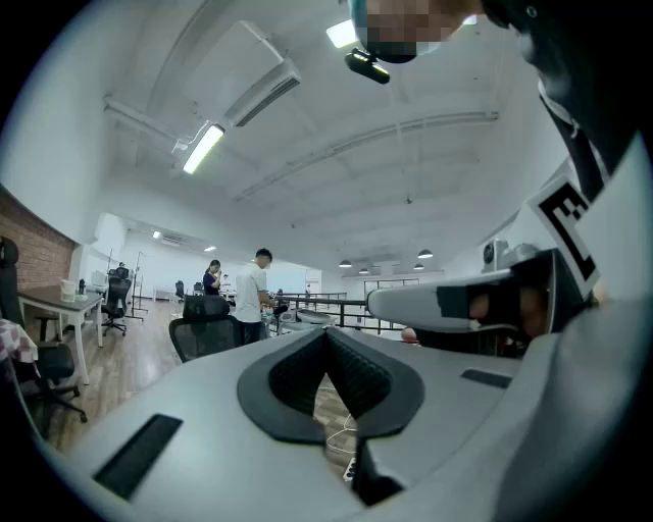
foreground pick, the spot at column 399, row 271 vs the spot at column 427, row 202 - The spot at column 427, row 202.
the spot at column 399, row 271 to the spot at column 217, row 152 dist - 23 ft.
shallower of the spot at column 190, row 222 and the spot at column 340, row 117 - The spot at column 340, row 117.
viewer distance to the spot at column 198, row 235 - 9 ft.
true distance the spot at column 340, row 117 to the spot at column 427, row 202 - 11 ft.
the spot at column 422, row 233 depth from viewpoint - 19 ft.
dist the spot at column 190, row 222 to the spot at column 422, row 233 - 25 ft.
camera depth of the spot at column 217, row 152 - 7 ft.
